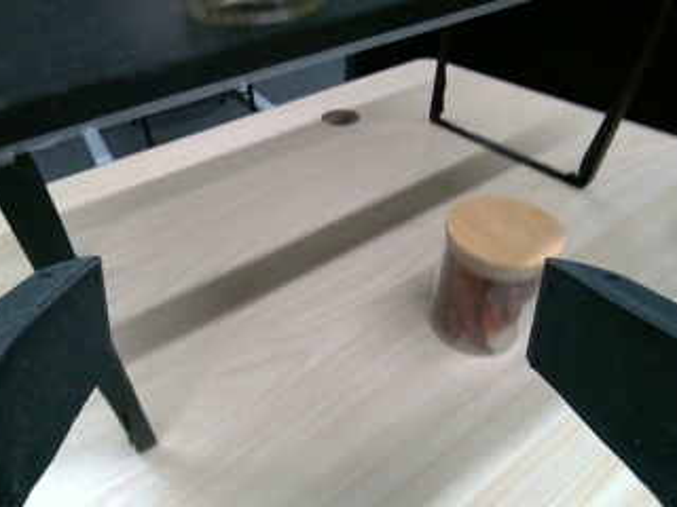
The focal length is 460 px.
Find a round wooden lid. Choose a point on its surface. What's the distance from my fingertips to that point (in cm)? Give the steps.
Where the fingertips would meet: pixel (318, 284), depth ≈ 11.4 cm
Round wooden lid: pixel (504, 235), depth ≈ 27.5 cm
Ahead = object depth - fingertip depth = 27.5 - 11.4 = 16.1 cm
Right of the fingertips ≈ 12.6 cm
Down from the fingertips ≈ -1.9 cm
Straight-line distance = √(ahead² + right² + down²) = √(16.1² + 12.6² + (-1.9)²) = 20.5 cm
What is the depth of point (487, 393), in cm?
29.5
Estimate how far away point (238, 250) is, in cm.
41.4
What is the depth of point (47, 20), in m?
0.211
